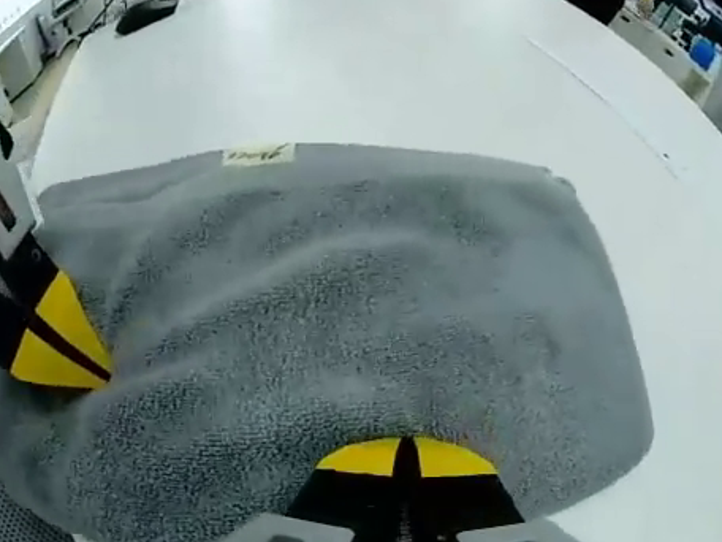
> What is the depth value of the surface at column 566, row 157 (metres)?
about 0.202 m
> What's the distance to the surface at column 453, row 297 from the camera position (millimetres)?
about 142 mm
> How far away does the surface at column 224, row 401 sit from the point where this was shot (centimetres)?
about 11.6 cm
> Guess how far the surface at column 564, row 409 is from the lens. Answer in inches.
about 4.5 in
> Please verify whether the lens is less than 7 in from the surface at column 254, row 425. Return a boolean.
true
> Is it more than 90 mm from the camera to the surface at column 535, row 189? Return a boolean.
true
